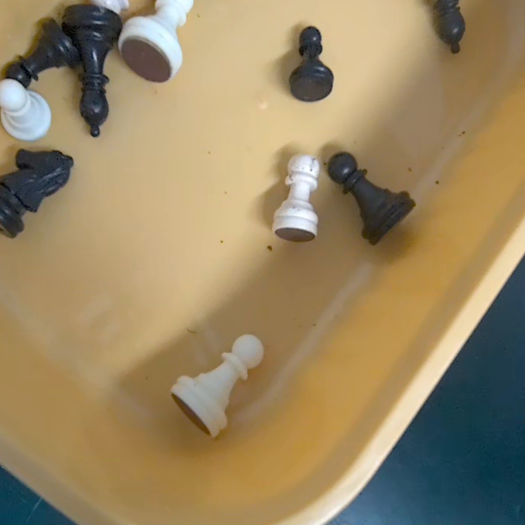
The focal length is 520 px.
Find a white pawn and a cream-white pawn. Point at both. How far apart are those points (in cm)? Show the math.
White pawn: pixel (203, 392), depth ≈ 16.3 cm
Cream-white pawn: pixel (23, 105), depth ≈ 16.0 cm
Gap in the image plane ≈ 10.0 cm
Depth gap = 16.3 - 16.0 = 0.3 cm
Distance = √(gap in the image plane² + depth gap²) = √(10.0² + 0.3²) = 10.0 cm
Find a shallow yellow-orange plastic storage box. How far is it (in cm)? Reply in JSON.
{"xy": [44, 331], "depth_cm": 16.9}
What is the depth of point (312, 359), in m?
0.178
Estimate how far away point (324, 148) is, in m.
0.191
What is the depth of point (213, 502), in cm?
13.4
